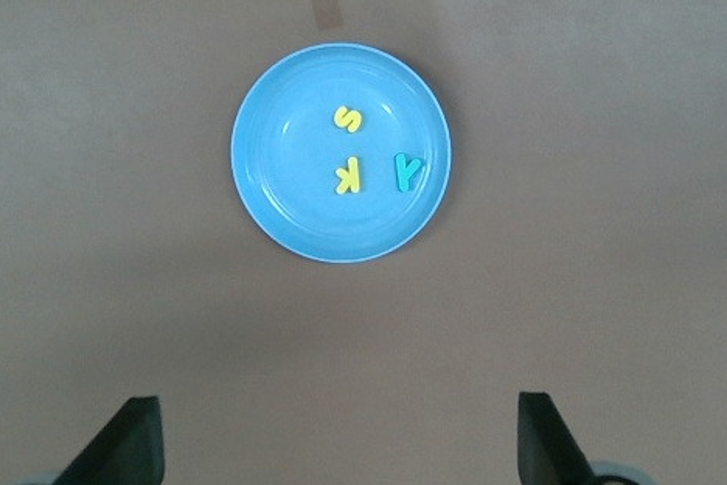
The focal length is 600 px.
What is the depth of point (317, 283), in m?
0.579
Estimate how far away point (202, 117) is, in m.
0.565
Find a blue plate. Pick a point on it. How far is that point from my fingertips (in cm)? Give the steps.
Where the fingertips would meet: pixel (343, 405), depth ≈ 16.4 cm
Blue plate: pixel (333, 104), depth ≈ 55.4 cm
Forward = object depth - fingertip depth = 55.4 - 16.4 = 39.0 cm
Right of the fingertips ≈ -3.3 cm
Down from the fingertips ≈ -12.9 cm
Distance = √(forward² + right² + down²) = √(39.0² + (-3.3)² + (-12.9)²) = 41.2 cm
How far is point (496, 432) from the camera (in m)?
0.589
